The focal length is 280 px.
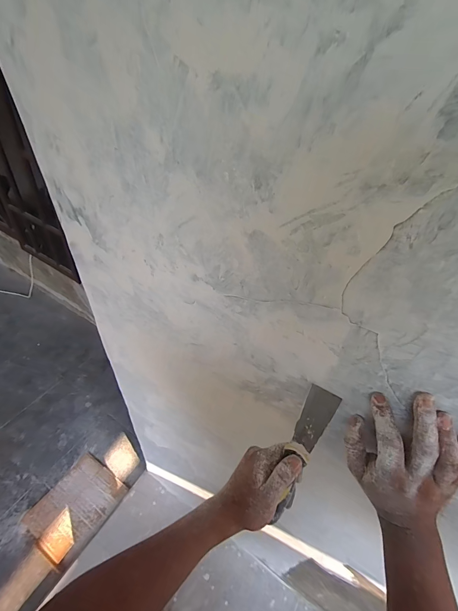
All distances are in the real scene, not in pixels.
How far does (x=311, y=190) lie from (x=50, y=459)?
168.5cm

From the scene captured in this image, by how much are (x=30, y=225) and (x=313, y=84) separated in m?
1.889

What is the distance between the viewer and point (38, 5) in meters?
0.263

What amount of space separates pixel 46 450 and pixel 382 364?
1.664m

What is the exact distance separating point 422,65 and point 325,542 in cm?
88.3

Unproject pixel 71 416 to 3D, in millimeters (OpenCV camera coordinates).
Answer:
(-850, 596, 1508)

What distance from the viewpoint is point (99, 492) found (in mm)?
1309

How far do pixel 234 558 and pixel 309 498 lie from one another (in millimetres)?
663

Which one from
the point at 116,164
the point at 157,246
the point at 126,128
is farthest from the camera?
the point at 157,246

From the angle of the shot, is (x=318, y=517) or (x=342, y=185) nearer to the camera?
(x=342, y=185)

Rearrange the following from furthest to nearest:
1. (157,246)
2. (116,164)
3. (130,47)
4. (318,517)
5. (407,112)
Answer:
1. (318,517)
2. (157,246)
3. (116,164)
4. (130,47)
5. (407,112)

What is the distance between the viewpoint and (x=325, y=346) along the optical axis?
303mm

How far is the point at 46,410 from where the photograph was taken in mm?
1532

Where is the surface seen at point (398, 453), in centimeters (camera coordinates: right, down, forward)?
(16.3, 14.2, 26.9)

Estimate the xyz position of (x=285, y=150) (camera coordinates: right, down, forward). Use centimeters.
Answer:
(4.4, -12.0, 21.6)

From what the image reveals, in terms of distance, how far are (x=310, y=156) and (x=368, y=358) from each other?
196 millimetres

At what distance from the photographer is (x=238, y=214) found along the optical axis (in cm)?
27.1

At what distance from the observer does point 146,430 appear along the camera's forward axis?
0.942 m

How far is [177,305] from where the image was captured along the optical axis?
0.413m

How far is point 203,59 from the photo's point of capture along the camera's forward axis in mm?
212

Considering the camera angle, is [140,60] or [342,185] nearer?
[342,185]

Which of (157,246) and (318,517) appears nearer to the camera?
(157,246)

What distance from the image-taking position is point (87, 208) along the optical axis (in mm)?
410
